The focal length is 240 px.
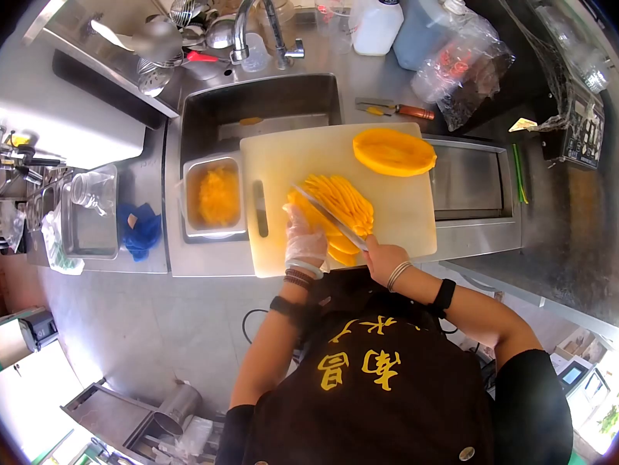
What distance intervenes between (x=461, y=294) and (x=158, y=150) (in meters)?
0.733

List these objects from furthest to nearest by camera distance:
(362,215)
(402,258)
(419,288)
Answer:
(362,215)
(402,258)
(419,288)

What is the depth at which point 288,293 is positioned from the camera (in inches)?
14.53

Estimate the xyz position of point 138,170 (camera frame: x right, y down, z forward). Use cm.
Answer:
(-46.1, -16.6, 50.3)

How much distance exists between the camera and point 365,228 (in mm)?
470

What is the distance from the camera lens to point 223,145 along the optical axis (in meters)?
0.740

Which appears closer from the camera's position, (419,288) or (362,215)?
(419,288)

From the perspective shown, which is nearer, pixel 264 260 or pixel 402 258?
pixel 402 258

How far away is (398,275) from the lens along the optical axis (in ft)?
1.185

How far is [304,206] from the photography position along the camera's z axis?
0.466 meters

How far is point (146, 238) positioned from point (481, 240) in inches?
44.65

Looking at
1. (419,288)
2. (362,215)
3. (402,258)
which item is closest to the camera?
(419,288)

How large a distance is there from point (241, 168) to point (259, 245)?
0.167 m

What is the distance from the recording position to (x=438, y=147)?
79.5cm

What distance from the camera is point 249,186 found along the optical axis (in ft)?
1.543

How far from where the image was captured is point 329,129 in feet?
1.516

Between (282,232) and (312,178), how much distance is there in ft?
0.410

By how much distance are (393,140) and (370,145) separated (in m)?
0.047

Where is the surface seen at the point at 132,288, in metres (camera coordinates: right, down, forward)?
(-1.194, 0.377, 1.233)

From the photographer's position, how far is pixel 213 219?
53.6cm

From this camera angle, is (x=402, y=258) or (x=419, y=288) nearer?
(x=419, y=288)

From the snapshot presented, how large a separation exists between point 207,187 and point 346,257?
1.177ft

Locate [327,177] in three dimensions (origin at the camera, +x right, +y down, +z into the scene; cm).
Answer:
(3.5, -10.9, 46.0)
